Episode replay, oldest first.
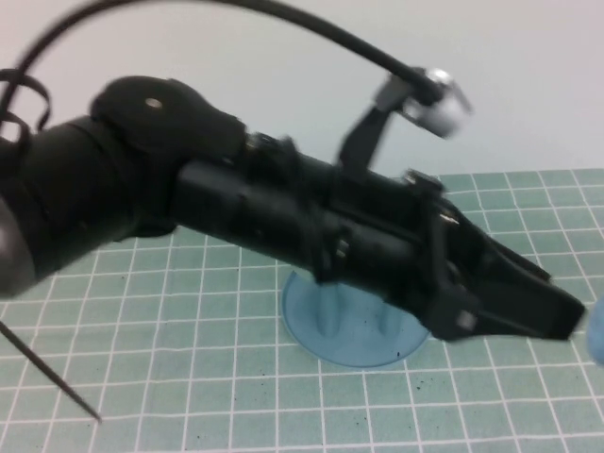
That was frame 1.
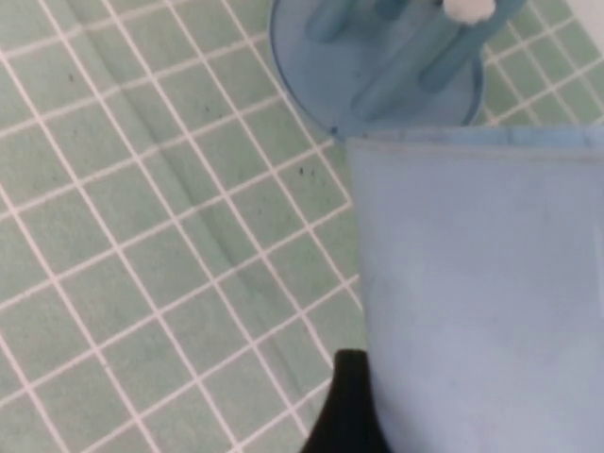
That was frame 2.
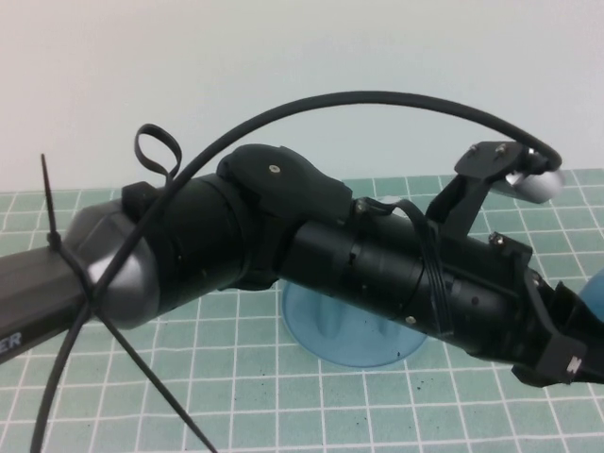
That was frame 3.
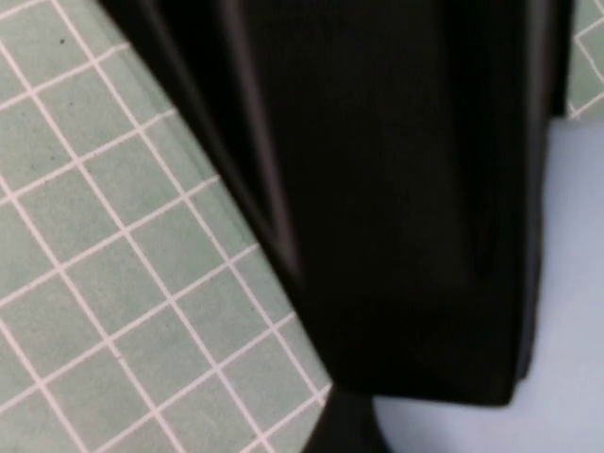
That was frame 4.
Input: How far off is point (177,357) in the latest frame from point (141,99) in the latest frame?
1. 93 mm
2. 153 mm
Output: 2
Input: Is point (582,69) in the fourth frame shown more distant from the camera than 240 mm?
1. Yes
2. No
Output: 1
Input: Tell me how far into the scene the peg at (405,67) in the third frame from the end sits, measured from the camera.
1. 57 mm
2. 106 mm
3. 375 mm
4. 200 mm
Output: 3
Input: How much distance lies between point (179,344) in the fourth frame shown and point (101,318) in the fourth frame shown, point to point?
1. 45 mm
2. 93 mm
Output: 1
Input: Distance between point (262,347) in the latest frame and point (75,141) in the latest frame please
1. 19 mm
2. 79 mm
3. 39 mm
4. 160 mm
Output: 4
